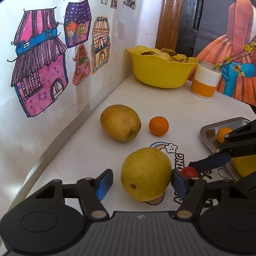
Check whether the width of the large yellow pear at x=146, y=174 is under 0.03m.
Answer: no
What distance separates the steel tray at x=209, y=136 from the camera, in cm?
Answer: around 25.9cm
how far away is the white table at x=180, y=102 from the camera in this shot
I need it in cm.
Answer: around 35.7cm
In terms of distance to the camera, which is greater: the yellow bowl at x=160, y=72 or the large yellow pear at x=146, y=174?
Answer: the yellow bowl
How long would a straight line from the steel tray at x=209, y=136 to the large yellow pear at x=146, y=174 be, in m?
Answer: around 0.185m
